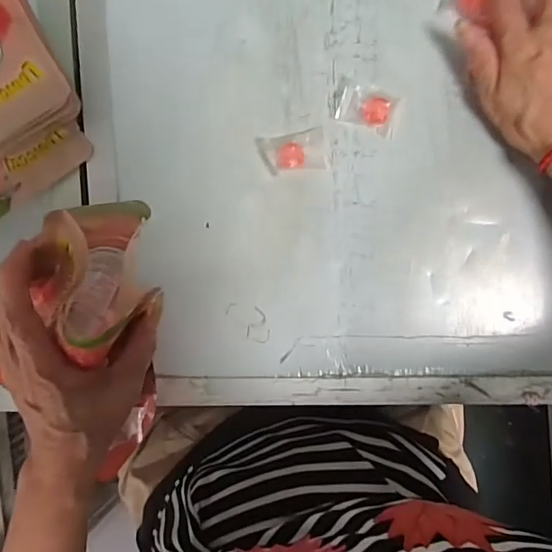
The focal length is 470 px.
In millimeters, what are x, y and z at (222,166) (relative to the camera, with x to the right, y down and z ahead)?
(-44, -91, 399)

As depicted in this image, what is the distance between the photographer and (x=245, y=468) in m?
0.419

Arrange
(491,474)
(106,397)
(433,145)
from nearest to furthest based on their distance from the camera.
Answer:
(106,397) < (433,145) < (491,474)

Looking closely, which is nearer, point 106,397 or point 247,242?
point 106,397

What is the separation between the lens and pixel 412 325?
15.65 inches

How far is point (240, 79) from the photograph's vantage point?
0.390m

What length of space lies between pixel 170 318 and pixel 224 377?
6.9 centimetres

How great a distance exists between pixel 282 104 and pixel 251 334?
0.193 metres

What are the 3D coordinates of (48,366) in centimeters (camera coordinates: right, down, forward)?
(-12.8, 5.1, 27.2)

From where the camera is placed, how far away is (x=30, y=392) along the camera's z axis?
0.917ft

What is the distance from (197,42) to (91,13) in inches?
3.60

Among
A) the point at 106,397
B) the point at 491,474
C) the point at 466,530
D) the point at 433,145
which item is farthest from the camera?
the point at 491,474

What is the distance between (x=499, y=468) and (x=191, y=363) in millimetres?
969

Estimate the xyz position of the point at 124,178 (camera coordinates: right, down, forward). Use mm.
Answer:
(-127, -82, 405)

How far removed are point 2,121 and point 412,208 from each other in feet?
1.103

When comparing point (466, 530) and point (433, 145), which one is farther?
point (433, 145)

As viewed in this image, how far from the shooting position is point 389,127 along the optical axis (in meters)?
0.381

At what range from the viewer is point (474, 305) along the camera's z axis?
39.1cm

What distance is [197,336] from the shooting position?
1.355ft

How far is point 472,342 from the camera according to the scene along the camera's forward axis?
0.394m

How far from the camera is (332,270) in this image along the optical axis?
0.397 meters

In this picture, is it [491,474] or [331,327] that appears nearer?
[331,327]

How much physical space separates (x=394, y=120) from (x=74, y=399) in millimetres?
307
